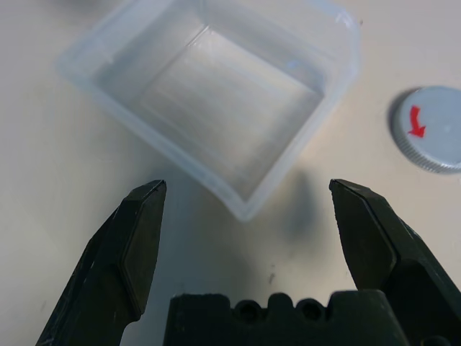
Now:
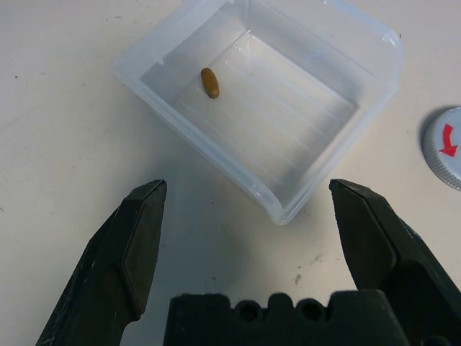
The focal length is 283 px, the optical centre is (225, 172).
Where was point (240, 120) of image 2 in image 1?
[203, 117]
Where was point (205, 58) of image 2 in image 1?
[162, 57]
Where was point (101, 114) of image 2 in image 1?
[58, 122]
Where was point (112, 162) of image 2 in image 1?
[70, 172]
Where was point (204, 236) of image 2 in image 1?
[170, 242]
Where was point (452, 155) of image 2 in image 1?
[421, 136]
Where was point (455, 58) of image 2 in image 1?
[416, 41]
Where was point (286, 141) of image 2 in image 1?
[251, 136]
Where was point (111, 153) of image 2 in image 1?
[69, 163]
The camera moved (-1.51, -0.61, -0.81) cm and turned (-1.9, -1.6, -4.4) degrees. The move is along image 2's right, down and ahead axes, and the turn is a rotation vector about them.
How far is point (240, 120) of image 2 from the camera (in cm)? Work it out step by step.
Same point in image 1: (203, 117)
Lens distortion: small
With the camera's turn undone = (203, 117) rotated by (1.9, 1.6, 4.4) degrees = (215, 106)
Shift in x = 215 - 240 = -25 px
Pixels from centre = 215 - 225 = -10 px
Depth = (focal length · move right - pixels from centre · move ahead) / shift = (283 · (-1.51) - (-10) · (-0.81)) / (-25) = (-427.33 - 8.1) / (-25) = -435.43 / (-25) = 17.4 cm
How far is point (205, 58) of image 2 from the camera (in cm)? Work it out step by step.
Same point in image 1: (162, 57)
Lens distortion: small
With the camera's turn undone = (162, 57) rotated by (1.9, 1.6, 4.4) degrees = (179, 42)
Shift in x = 179 - 205 = -26 px
Pixels from centre = 179 - 225 = -46 px
Depth = (focal length · move right - pixels from centre · move ahead) / shift = (283 · (-1.51) - (-46) · (-0.81)) / (-26) = (-427.33 - 37.26) / (-26) = -464.59 / (-26) = 17.9 cm
